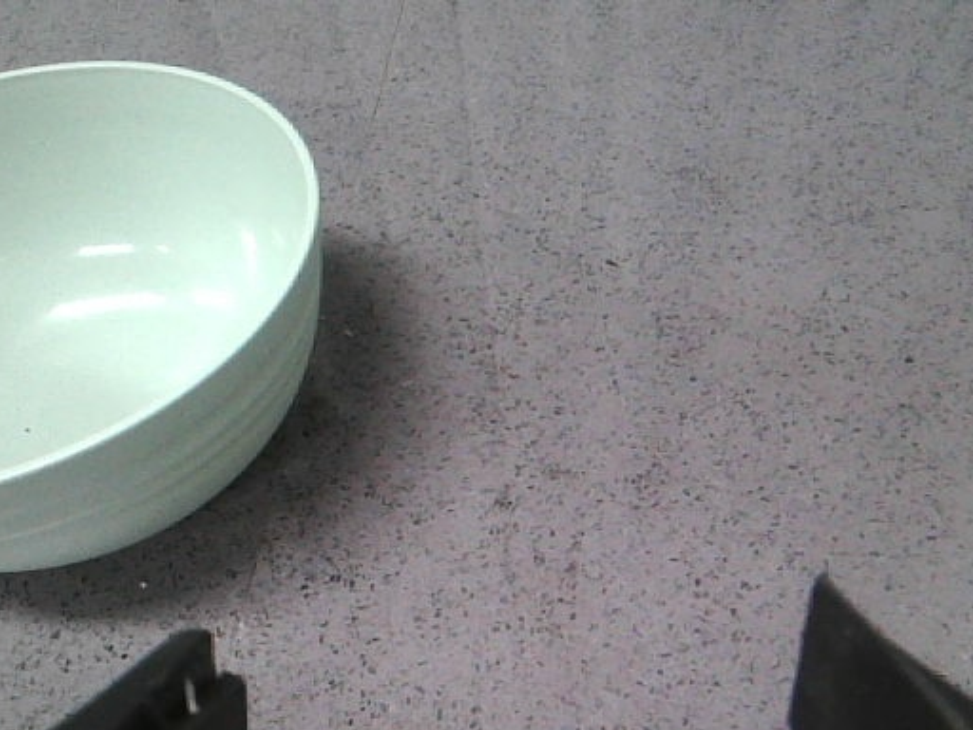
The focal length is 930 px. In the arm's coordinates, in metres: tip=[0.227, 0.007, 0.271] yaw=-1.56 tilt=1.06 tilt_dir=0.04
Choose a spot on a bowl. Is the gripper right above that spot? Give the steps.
Bowl: at (109, 261)
Going straight down, the gripper lands: below the picture
Error right in the picture ~ -0.166 m
Error up in the picture ~ 0.249 m
Picture right, in the arm's axes = (cos(yaw), sin(yaw)) = (cos(-1.56), sin(-1.56)) = (0.011, -1.000)
Picture up, in the arm's axes = (-sin(yaw), cos(yaw)) = (1.000, 0.011)
Move = error right * picture right + error up * picture up = -0.166 * (0.011, -1.000) + 0.249 * (1.000, 0.011) = (0.247, 0.169) m
Goal = tip + move = (0.227, 0.007) + (0.247, 0.169) = (0.474, 0.176) m
Length of the move = sqrt(0.247**2 + 0.169**2) = 0.299 m
Lined up (within 0.02 m)? 0.299 >= 0.02, so no
